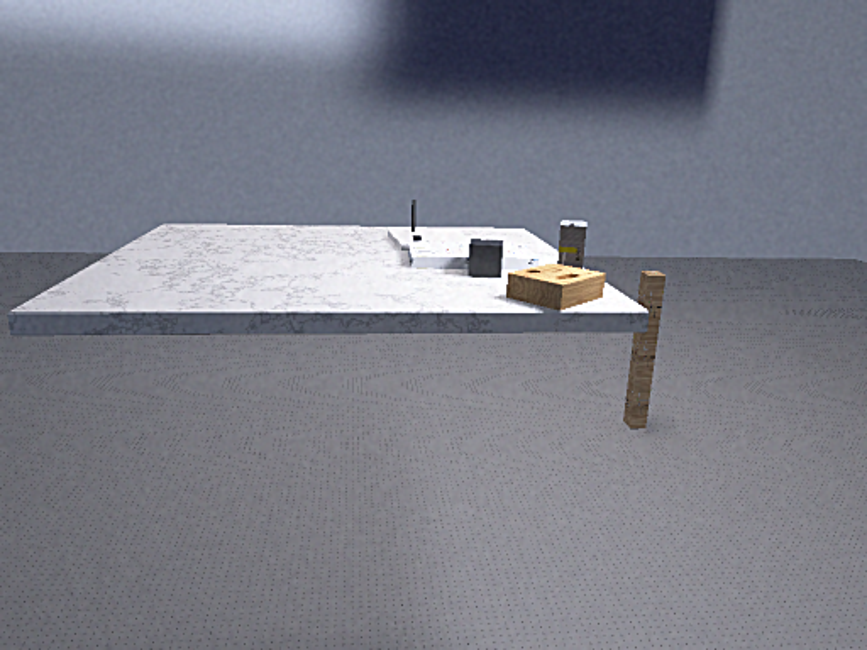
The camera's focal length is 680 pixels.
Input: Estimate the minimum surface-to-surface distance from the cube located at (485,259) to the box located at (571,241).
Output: 8.3 centimetres
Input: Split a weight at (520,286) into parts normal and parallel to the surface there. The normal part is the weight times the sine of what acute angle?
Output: 1 deg
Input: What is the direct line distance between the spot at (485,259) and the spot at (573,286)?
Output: 19.2 centimetres
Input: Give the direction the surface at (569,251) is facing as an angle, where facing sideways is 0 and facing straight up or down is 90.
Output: 0 deg
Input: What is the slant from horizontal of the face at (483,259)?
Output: 90 deg
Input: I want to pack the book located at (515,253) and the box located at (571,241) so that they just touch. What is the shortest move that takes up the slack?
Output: 5.8 centimetres
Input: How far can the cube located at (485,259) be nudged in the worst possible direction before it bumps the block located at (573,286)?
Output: 7.7 centimetres
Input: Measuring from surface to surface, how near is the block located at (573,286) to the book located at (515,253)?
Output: 11.1 centimetres
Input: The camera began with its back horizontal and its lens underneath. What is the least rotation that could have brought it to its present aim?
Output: 73 deg
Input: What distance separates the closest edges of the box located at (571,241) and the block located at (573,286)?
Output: 1.1 centimetres
